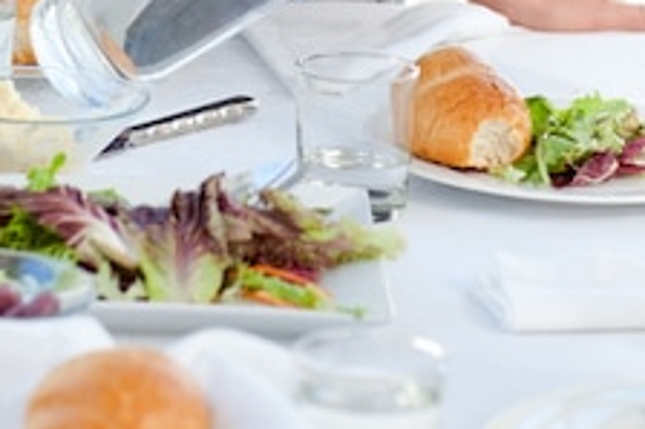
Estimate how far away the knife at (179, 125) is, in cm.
277.4
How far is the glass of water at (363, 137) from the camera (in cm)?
259.3
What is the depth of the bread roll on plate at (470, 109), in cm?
269.5
